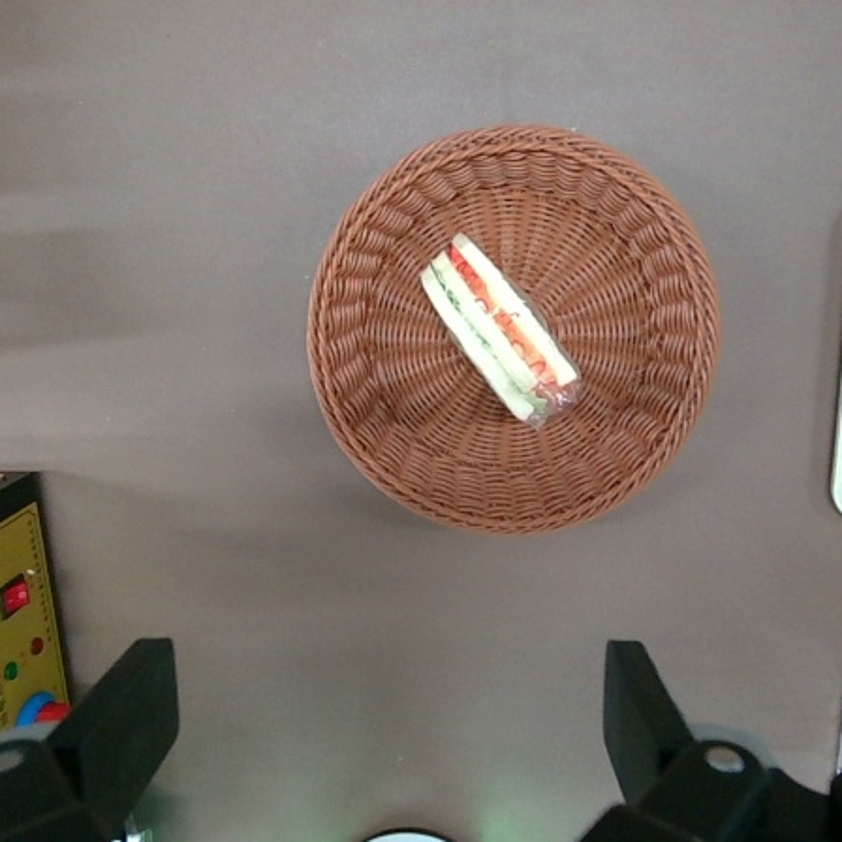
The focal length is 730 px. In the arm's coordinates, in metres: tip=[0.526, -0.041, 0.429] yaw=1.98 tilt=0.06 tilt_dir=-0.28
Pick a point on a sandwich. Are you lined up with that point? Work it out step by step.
Sandwich: at (495, 327)
Spot straight below the gripper: (452, 371)
Error right in the picture ≈ 0.032 m
Error up in the picture ≈ 0.041 m
Picture right, in the arm's axes = (cos(yaw), sin(yaw)) = (cos(1.98), sin(1.98)) = (-0.398, 0.917)
Picture up, in the arm's axes = (-sin(yaw), cos(yaw)) = (-0.917, -0.398)
Move = error right × picture right + error up × picture up = 0.032 × (-0.398, 0.917) + 0.041 × (-0.917, -0.398) = (-0.050, 0.013) m
New position = tip + move = (0.526, -0.041) + (-0.050, 0.013) = (0.476, -0.028) m
Length of the move = √((-0.050)² + 0.013²) = 0.052 m
Lined up (within 0.02 m)? 0.052 ≥ 0.02, so no
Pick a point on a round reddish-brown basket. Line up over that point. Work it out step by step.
Round reddish-brown basket: at (641, 288)
Spot straight below the gripper: (452, 371)
Error right in the picture ≈ 0.145 m
Error up in the picture ≈ 0.063 m
Picture right, in the arm's axes = (cos(yaw), sin(yaw)) = (cos(1.98), sin(1.98)) = (-0.398, 0.917)
Picture up, in the arm's axes = (-sin(yaw), cos(yaw)) = (-0.917, -0.398)
Move = error right × picture right + error up × picture up = 0.145 × (-0.398, 0.917) + 0.063 × (-0.917, -0.398) = (-0.115, 0.108) m
New position = tip + move = (0.526, -0.041) + (-0.115, 0.108) = (0.411, 0.067) m
Length of the move = √((-0.115)² + 0.108²) = 0.158 m
Lined up already (within 0.02 m)? 0.158 ≥ 0.02, so no
